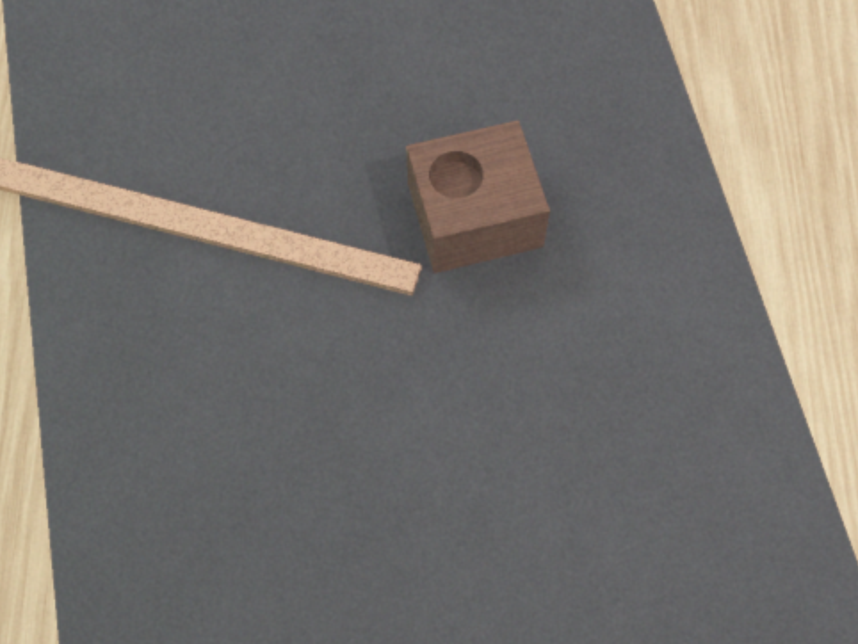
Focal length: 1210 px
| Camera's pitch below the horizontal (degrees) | 67 |
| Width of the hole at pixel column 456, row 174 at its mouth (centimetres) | 3 |
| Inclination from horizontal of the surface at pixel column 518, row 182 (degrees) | 0 |
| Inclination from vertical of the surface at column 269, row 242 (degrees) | 89 |
